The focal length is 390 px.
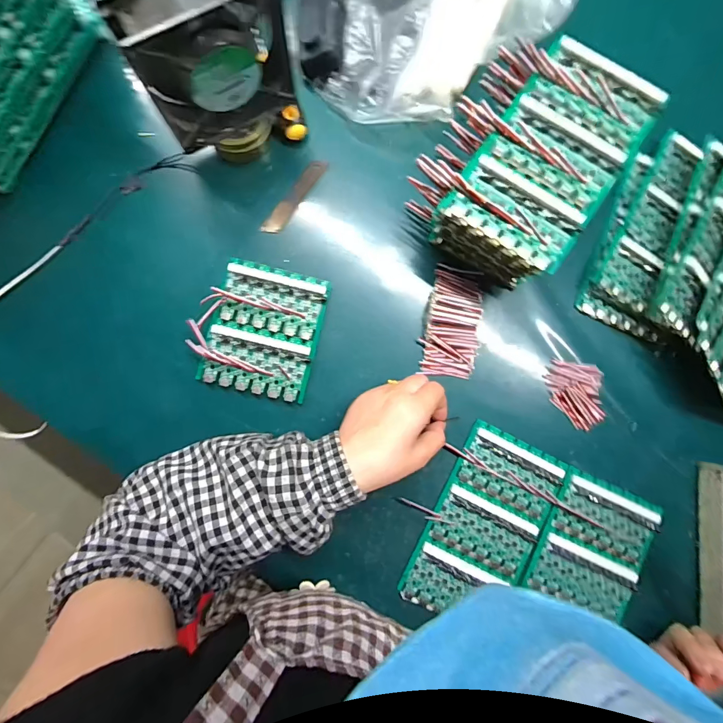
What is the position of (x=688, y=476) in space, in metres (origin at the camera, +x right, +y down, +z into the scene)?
(0.336, 0.118, 0.400)

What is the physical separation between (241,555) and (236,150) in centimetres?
37.7

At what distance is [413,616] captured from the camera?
381 millimetres

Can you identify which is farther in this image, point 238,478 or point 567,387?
point 567,387

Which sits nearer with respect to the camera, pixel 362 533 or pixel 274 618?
pixel 274 618

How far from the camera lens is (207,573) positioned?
0.32 meters

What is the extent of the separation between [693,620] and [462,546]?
245 mm

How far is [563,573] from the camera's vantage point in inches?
15.24

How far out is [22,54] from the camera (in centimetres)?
34.0

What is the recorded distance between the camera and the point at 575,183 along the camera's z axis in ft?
1.07

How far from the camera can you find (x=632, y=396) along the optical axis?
1.338ft

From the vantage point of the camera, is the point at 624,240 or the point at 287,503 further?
the point at 624,240

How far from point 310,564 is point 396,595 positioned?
0.294 ft

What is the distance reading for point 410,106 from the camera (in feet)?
1.26

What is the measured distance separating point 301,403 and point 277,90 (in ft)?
0.95

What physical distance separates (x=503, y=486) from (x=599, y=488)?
0.10 meters

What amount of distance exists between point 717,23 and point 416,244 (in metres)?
0.49

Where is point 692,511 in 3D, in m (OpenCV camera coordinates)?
(0.336, 0.153, 0.396)

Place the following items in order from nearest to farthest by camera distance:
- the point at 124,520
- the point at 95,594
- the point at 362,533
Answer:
1. the point at 95,594
2. the point at 124,520
3. the point at 362,533

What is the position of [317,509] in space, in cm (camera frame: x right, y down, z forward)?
(-3.6, 11.8, 31.3)

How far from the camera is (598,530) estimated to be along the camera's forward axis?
39.2cm

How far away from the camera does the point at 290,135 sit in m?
0.40

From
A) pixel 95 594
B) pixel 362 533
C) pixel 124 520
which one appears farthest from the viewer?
pixel 362 533
